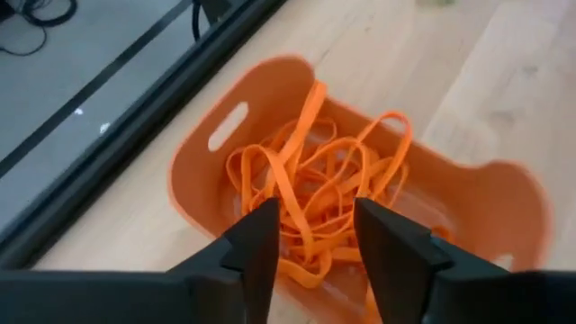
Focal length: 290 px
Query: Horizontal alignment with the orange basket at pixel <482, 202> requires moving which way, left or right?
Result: Right, judging by the image.
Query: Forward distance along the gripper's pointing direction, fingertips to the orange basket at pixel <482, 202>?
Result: 3.7 cm along the approach axis.
